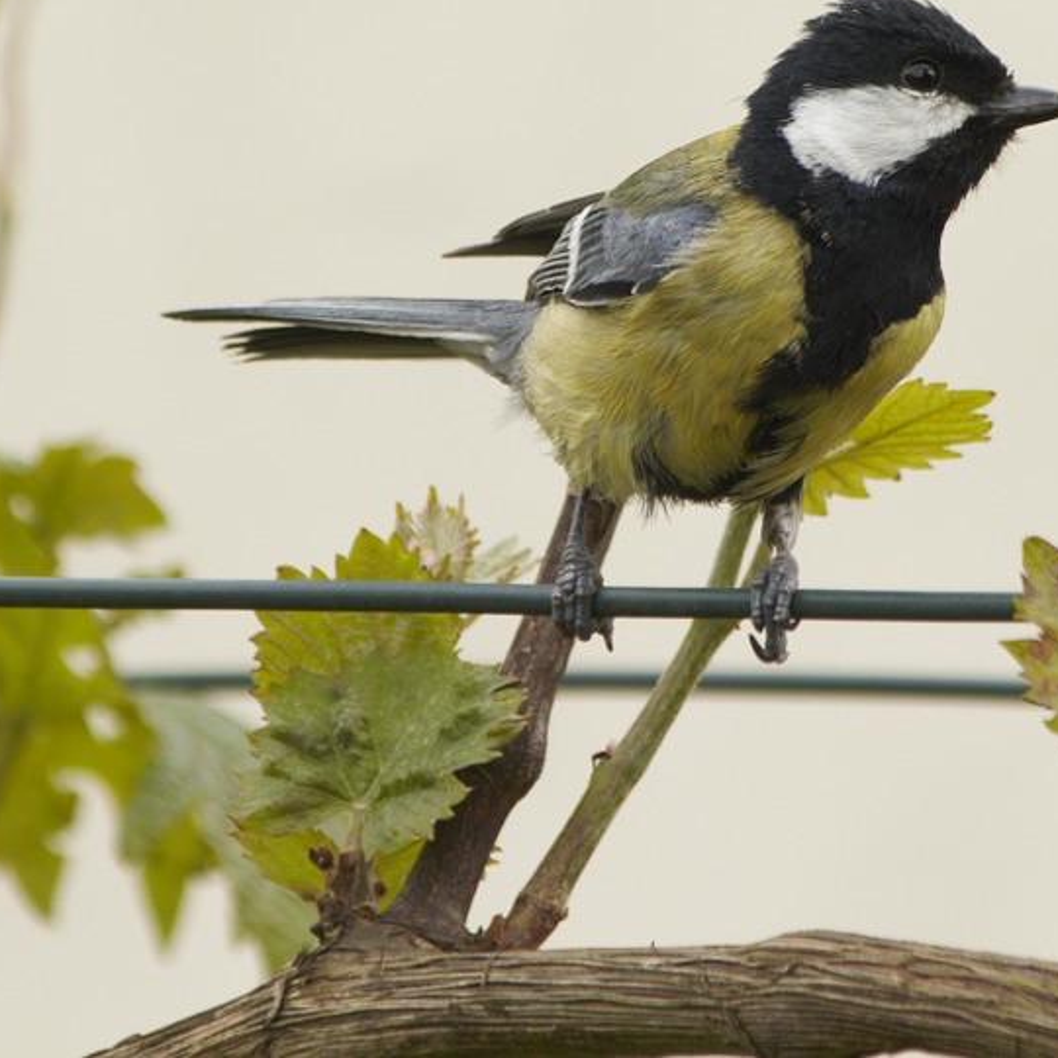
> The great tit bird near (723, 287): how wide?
2.1 inches.
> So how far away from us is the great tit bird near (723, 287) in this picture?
21.0 inches.
